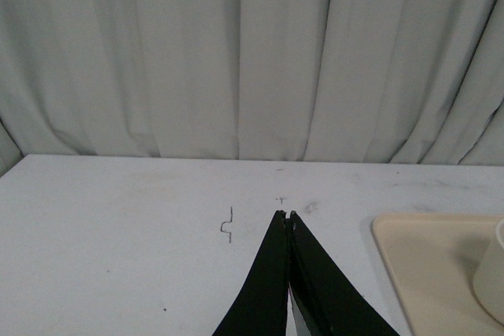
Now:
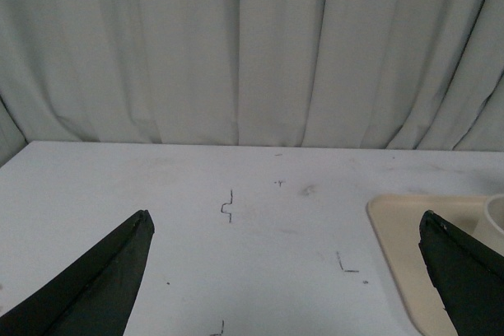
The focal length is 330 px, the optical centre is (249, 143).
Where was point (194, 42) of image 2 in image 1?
[193, 55]
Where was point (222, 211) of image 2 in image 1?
[222, 230]
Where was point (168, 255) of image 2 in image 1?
[165, 278]
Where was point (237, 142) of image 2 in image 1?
[237, 157]
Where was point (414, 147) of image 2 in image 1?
[418, 162]
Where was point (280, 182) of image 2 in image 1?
[281, 199]
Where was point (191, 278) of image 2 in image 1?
[189, 304]
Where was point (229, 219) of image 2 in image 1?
[229, 239]
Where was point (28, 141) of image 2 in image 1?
[24, 154]
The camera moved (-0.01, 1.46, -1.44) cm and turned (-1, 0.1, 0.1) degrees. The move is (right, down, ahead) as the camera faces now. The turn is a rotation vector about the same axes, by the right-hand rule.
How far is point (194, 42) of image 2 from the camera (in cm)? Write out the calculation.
Match in image 1: (193, 55)
Lens distortion: small
Corrected for the turn = (193, 55) rotated by (1, -0.1, -0.1) degrees = (192, 49)
Shift in y = 49 - 42 = 7 px, too small to triangulate
Depth by eye ≈ 49.1 cm
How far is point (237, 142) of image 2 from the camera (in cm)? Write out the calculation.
Match in image 1: (237, 157)
Lens distortion: small
Corrected for the turn = (237, 157) rotated by (1, -0.1, -0.1) degrees = (236, 151)
Shift in y = 151 - 142 = 9 px, too small to triangulate
Depth by eye ≈ 61.6 cm
